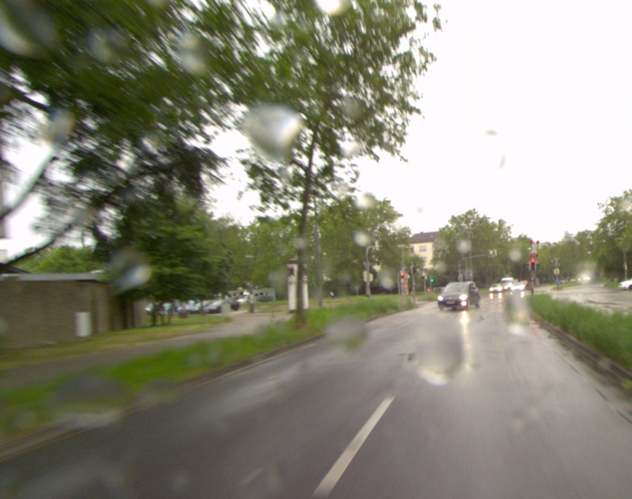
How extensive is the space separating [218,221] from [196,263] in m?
8.97

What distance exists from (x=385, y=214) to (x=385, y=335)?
58.8m

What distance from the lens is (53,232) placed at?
15212 mm

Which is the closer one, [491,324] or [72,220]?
[72,220]

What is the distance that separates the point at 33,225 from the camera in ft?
50.1

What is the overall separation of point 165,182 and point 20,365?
639 cm

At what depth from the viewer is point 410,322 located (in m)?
20.5

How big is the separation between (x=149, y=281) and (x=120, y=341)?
296 inches

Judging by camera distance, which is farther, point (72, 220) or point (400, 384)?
point (72, 220)

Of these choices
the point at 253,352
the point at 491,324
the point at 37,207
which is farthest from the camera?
the point at 491,324

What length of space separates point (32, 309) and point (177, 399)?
14.7m

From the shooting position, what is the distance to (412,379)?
8.52m

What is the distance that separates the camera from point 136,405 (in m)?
8.16

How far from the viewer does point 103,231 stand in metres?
18.9

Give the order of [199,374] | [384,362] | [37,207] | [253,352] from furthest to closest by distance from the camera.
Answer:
[37,207] > [253,352] > [384,362] > [199,374]

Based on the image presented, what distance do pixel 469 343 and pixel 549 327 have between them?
3.23 m

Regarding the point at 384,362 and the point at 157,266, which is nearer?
the point at 384,362

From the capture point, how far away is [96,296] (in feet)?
88.2

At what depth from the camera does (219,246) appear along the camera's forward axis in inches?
1501

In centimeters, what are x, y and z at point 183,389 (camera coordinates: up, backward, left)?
(-237, -912, 206)

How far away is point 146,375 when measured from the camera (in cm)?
999

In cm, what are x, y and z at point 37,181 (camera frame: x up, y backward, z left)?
(168, -1544, 676)

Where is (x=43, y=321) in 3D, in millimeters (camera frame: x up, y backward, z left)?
(-2770, -21756, 9504)
